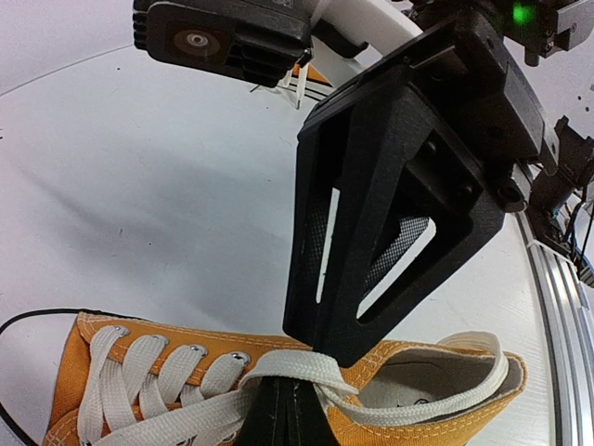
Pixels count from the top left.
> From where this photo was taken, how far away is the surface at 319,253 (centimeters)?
11.5
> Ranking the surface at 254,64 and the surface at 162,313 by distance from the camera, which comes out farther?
surface at 162,313
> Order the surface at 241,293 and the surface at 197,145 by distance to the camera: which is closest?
surface at 241,293
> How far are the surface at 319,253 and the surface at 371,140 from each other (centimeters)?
4.9
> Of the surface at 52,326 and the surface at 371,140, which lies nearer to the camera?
surface at 371,140
